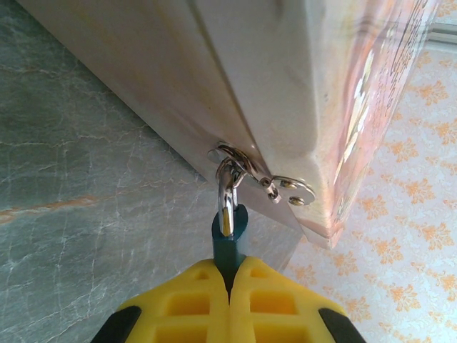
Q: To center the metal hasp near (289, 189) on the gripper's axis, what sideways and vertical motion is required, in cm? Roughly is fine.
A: 2 cm to the right and 3 cm up
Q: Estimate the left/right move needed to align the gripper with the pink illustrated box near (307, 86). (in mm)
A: 15 mm to the right
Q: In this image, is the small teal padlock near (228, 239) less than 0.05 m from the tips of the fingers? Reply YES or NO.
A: YES
